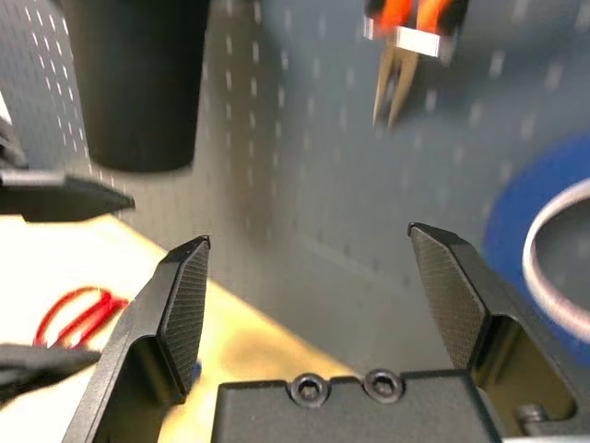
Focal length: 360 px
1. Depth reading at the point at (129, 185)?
~0.422 m
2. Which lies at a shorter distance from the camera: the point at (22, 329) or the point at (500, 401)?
the point at (500, 401)
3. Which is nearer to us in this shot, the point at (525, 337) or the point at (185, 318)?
the point at (525, 337)
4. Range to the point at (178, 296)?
~0.094 m
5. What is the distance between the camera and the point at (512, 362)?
~0.079 m
